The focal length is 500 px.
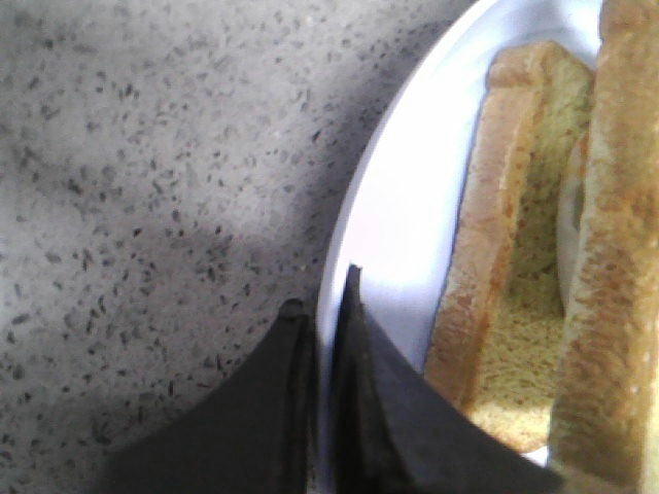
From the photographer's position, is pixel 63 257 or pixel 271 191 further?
pixel 271 191

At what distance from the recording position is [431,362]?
0.467 feet

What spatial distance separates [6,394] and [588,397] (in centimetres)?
11.9

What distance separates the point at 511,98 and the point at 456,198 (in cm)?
3.1

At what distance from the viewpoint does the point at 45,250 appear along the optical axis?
0.108 m

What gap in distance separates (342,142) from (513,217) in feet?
0.164

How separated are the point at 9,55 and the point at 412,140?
95 millimetres

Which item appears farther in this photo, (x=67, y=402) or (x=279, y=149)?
(x=279, y=149)

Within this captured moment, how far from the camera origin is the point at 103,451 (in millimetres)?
115

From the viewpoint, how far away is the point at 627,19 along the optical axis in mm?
112

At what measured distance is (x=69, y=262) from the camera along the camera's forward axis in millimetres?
110

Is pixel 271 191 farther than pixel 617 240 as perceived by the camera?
Yes

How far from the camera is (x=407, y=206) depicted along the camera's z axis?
14.0cm

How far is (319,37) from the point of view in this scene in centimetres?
13.5

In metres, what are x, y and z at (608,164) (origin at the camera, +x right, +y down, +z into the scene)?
(0.059, -0.013, 0.109)

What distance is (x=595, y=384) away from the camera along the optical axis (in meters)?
0.101

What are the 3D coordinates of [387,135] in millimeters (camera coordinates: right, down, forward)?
(12, -19, 110)

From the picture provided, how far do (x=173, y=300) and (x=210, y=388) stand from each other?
2.4cm

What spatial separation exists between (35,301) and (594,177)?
123 millimetres

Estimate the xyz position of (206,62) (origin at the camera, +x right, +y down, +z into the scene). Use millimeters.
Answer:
(-30, -39, 121)

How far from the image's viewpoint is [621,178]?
0.348ft
